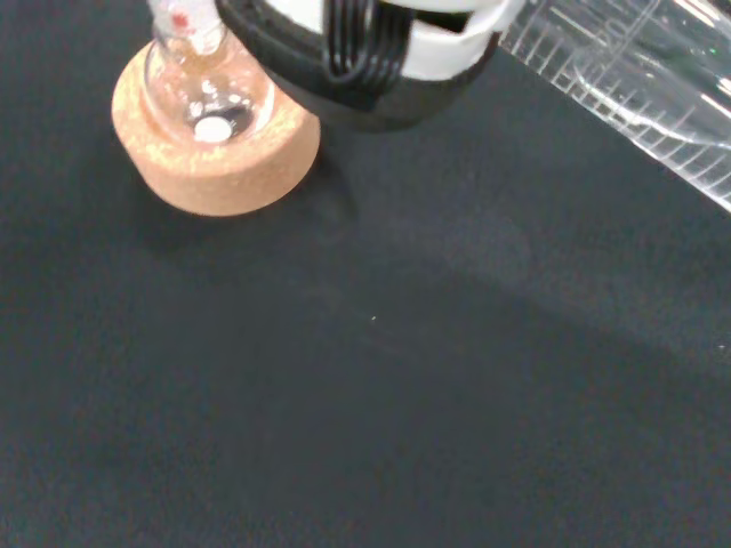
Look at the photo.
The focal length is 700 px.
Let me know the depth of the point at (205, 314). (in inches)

around 10.5 in

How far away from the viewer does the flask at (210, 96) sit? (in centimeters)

around 25.9 cm

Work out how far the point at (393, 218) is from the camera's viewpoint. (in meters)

around 0.281 m

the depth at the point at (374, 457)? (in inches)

around 9.4 in

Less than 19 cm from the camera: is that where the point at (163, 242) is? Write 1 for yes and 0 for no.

0

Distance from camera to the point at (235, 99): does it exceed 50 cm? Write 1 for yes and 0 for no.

0

